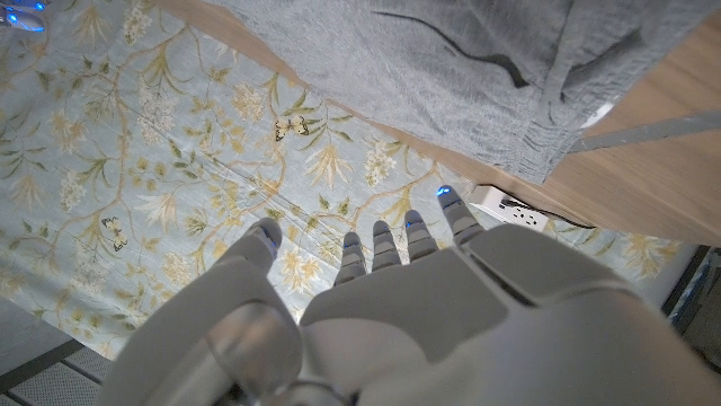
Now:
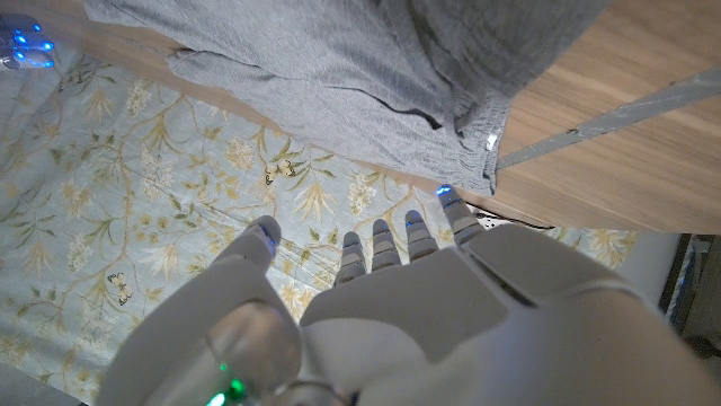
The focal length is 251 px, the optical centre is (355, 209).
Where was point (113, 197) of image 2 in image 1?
[107, 135]
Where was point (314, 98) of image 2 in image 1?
[352, 32]
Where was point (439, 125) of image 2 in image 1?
[525, 83]
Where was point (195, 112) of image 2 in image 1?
[201, 47]
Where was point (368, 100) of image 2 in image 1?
[428, 39]
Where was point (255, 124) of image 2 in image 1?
[267, 70]
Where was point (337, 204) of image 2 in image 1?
[351, 172]
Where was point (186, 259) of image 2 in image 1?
[185, 212]
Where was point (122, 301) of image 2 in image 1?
[117, 247]
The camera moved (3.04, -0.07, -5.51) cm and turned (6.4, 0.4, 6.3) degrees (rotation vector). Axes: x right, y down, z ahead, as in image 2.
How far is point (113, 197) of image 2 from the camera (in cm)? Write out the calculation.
Match in image 1: (107, 135)
Lens distortion: small
Corrected for the turn = (107, 135) rotated by (-6.4, -0.4, -6.3) degrees = (104, 191)
Shift in x = 104 - 113 = -9 px, too small to triangulate
Depth by eye ≈ 70.8 cm
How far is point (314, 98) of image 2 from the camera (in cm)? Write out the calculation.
Match in image 1: (352, 32)
Lens distortion: small, but non-square pixels can throw off triangulation
Depth by eye ≈ 31.5 cm
